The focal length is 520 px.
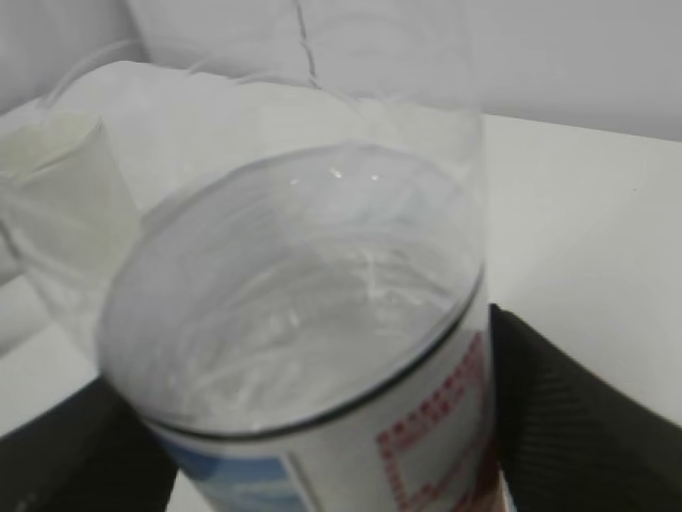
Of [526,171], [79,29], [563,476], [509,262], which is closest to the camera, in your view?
[563,476]

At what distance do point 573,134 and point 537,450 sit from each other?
27.7 centimetres

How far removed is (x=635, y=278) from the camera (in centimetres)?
22.3

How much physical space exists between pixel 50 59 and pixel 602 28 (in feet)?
2.183

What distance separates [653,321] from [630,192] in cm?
8.9

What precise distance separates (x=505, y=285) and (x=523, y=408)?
0.152 meters

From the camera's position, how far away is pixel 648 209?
0.838 feet

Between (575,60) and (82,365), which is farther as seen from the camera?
(575,60)

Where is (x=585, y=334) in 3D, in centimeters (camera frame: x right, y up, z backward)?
(9.5, -3.8, -20.6)

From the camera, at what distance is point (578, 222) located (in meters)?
0.259

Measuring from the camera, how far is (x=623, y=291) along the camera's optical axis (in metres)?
0.219

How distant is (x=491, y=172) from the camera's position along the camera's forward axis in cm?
31.0

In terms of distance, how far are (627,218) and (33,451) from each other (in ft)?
0.849

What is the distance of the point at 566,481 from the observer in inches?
3.06

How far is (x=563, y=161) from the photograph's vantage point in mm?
302

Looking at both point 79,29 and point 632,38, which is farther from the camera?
point 79,29

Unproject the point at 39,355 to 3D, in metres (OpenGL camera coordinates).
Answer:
(-0.153, -0.059, -0.266)

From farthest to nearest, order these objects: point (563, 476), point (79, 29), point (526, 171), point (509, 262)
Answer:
point (79, 29) > point (526, 171) > point (509, 262) > point (563, 476)

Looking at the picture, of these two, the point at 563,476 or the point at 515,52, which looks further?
the point at 515,52

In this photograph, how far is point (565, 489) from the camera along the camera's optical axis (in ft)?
0.254

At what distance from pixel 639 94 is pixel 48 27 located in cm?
68.5

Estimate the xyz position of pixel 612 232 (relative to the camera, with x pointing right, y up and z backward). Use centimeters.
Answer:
(12.6, 0.3, -24.8)

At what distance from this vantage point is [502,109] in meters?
0.375
